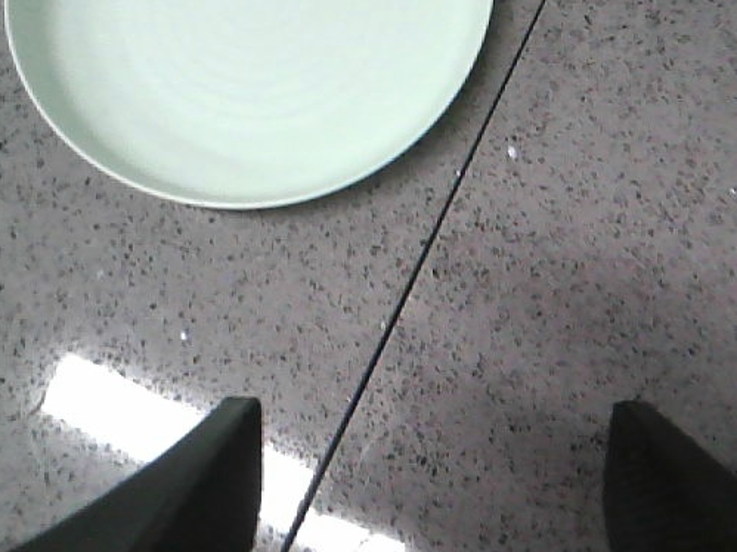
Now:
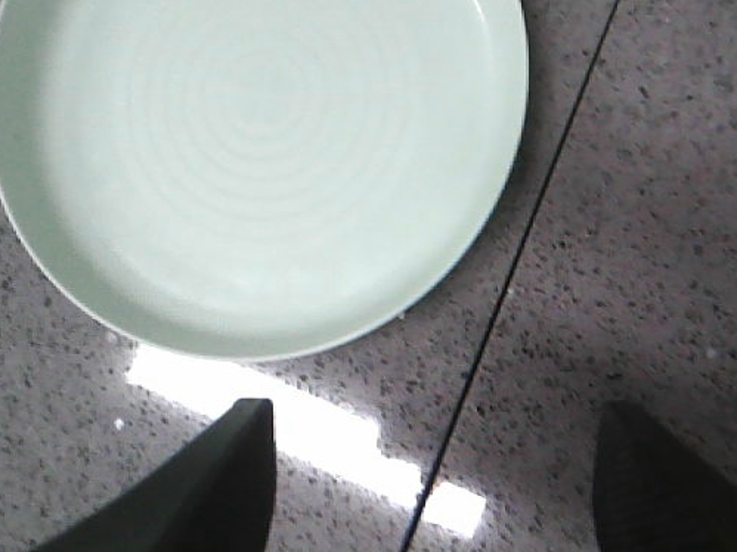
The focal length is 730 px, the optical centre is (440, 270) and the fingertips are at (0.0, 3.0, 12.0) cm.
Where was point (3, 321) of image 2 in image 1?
out of view
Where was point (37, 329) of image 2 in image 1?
[27, 187]
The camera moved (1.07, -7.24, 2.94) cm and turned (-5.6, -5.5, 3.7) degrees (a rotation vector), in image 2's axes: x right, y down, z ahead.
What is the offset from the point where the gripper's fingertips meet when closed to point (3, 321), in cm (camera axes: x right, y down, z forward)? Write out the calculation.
Match in image 1: out of view, so can't triangulate
Depth by eye ≈ 26.8 cm
Right of the camera ≈ -15.9 cm
Down from the camera ≈ 1.8 cm
From the fingertips = (right, down, depth) − fingertips = (-15.9, 1.8, 26.8) − (0.0, 3.0, 12.0) = (-15.9, -1.2, 14.8) cm
If I closed now, would that point be between the fingertips? no
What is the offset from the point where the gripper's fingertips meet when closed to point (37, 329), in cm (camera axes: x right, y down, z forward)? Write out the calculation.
Match in image 1: (27, 187)
Lens distortion: small
Corrected for the turn = (27, 187) rotated by (5.6, 5.5, -3.7) degrees = (104, 143)
Disparity in y = 143 − 329 = -186 px
Pixels from centre = 143 − 270 = -127 px
Depth = (focal length × move down − pixels from centre × move ahead) ÷ disparity = (730 × (-7.24) − (-127) × 2.94) ÷ (-186) = (-5285.2 − (-373.38)) ÷ (-186) = -4911.82 ÷ (-186) = 26.4 cm
Right of the camera = (x − centre x) × depth ÷ focal length = (37 − 440) × 26.4 ÷ 730 = -14.6 cm
Down from the camera = (y − centre y) × depth ÷ focal length = (329 − 270) × 26.4 ÷ 730 = 2.1 cm
From the fingertips = (right, down, depth) − fingertips = (-14.6, 2.1, 26.4) − (0.0, 3.0, 12.0) = (-14.6, -0.9, 14.4) cm
If I closed now, would that point be between the fingertips? no
